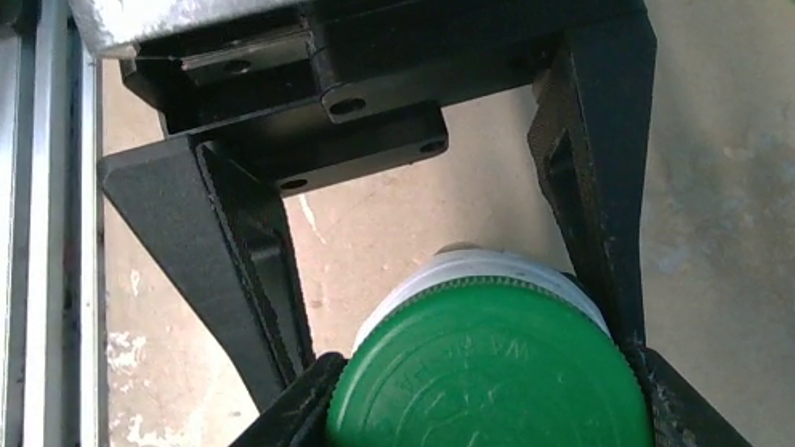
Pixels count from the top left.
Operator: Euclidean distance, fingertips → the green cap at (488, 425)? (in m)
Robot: Looks like 0.025 m.
